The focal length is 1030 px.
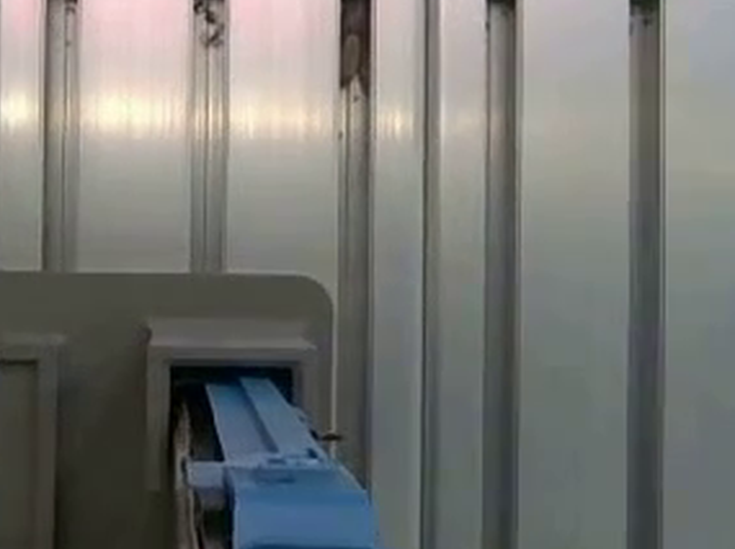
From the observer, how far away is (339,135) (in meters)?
0.28

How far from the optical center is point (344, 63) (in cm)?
28.4

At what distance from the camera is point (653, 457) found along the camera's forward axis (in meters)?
0.30

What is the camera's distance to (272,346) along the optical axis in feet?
0.78

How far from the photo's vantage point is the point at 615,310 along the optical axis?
0.968 feet

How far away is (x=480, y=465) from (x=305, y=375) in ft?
0.24

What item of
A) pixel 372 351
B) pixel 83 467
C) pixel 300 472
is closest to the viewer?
pixel 300 472

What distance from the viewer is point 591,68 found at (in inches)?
11.48

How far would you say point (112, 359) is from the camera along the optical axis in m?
0.26

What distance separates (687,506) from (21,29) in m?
0.22

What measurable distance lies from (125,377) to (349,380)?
0.201ft

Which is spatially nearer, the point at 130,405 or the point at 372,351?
the point at 130,405

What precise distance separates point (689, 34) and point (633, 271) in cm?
6.8

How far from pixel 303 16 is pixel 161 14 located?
0.04 metres

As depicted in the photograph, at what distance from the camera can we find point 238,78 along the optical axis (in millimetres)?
274

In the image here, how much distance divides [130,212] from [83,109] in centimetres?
3.1

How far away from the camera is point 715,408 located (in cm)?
30.1

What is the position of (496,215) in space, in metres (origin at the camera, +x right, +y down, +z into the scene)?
(0.034, -0.017, 0.290)

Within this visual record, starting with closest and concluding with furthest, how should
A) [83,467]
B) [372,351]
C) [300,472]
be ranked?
[300,472], [83,467], [372,351]

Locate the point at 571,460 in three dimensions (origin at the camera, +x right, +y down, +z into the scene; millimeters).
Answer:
(54, 50, 294)

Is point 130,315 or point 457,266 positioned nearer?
point 130,315

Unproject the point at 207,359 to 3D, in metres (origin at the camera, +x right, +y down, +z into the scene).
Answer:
(-0.037, 0.019, 0.233)

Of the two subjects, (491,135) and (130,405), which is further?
(491,135)
